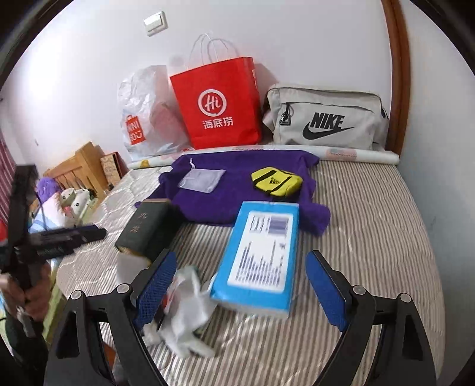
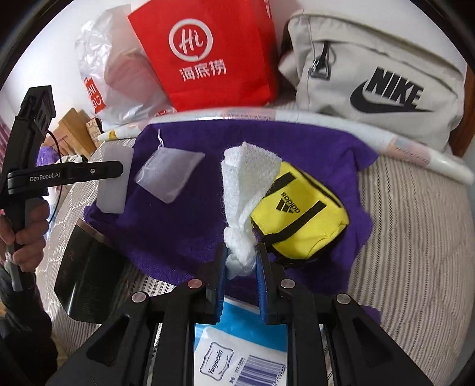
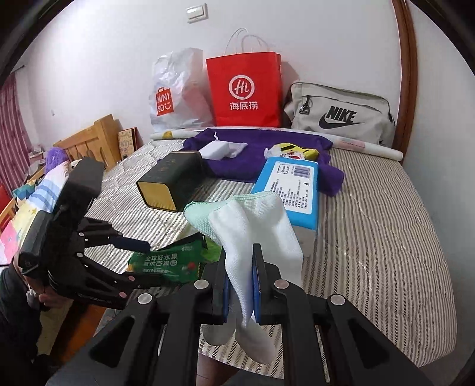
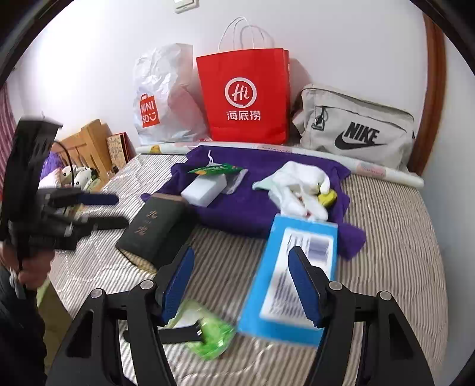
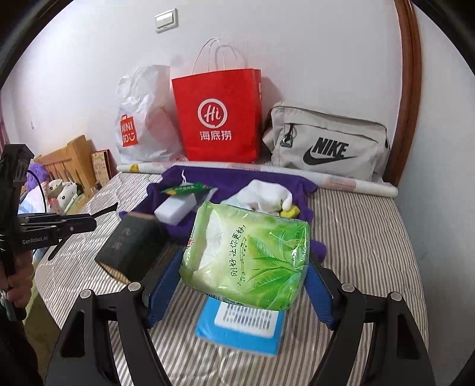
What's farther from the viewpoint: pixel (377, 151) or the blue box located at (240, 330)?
pixel (377, 151)
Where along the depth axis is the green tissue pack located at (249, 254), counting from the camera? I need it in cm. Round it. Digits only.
9
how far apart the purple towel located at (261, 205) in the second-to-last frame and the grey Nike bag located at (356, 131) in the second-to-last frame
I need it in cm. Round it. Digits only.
29
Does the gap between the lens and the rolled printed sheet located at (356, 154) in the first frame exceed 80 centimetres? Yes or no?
no
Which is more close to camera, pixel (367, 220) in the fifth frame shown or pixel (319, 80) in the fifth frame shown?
pixel (367, 220) in the fifth frame shown
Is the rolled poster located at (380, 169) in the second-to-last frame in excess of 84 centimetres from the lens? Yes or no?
no
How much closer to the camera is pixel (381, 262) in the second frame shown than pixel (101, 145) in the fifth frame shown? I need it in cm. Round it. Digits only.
60
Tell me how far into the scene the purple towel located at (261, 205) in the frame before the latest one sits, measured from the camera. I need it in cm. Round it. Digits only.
33
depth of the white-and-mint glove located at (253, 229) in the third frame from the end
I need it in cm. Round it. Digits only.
12
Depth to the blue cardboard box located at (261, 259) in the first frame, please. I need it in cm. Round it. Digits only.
21
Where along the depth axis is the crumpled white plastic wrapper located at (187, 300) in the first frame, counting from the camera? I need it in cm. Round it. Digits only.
20
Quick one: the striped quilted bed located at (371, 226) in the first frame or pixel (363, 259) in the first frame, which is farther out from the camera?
striped quilted bed located at (371, 226) in the first frame
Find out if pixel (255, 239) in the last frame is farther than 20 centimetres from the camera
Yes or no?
no
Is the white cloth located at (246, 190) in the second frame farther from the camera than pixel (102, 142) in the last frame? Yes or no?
no
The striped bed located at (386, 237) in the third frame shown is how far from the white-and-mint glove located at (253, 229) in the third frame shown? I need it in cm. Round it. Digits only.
25
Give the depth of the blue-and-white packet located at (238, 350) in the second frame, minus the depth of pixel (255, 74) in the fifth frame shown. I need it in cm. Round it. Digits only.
-30
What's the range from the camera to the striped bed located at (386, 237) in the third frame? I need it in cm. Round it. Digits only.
22
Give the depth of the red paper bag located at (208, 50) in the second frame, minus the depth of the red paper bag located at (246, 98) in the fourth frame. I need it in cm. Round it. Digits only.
-20
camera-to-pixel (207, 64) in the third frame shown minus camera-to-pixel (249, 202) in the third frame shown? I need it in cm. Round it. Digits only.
33
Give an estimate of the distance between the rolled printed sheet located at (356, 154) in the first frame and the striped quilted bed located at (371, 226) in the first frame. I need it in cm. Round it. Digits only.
21
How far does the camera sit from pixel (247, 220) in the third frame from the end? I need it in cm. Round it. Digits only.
12
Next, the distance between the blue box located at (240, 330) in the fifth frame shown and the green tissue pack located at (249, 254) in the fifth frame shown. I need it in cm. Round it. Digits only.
12
